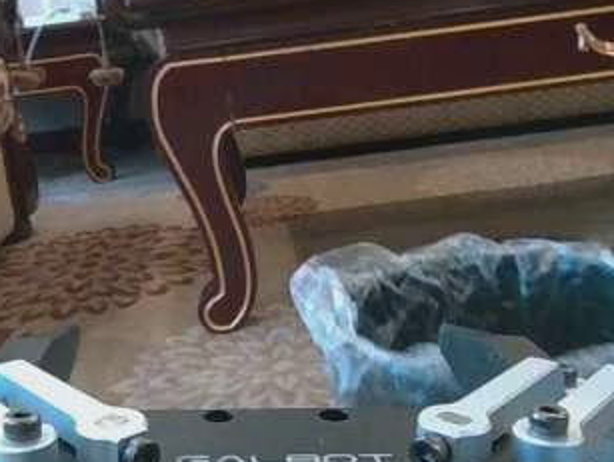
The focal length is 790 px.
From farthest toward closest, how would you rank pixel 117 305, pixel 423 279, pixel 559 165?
pixel 559 165, pixel 117 305, pixel 423 279

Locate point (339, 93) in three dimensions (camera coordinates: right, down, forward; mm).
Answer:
(44, -197, 1124)

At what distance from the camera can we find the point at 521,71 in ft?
3.764

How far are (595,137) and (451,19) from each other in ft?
4.382

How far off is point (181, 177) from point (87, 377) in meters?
0.311

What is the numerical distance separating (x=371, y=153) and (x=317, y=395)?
1500mm

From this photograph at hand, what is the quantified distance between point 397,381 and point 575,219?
1217mm

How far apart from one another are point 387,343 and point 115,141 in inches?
86.68

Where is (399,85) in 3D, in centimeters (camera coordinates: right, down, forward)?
(13.0, -20.9, 113.2)

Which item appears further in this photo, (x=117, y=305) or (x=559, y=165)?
(x=559, y=165)

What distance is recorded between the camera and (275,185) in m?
2.135

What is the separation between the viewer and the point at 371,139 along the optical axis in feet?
7.778

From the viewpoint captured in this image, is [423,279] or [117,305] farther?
[117,305]

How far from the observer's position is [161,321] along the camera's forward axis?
126.7 cm

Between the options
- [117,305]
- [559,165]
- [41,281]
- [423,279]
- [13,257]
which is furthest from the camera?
[559,165]

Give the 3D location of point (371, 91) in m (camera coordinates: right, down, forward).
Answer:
(0.090, -0.201, 1.130)

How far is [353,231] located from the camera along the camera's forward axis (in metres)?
1.645

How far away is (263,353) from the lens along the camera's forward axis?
43.97 inches

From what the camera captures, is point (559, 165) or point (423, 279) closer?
point (423, 279)

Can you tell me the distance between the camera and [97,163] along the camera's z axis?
242.5 cm

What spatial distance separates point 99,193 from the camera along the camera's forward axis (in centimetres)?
226.1

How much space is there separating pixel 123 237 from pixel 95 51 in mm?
788

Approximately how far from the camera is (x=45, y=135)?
2802 mm
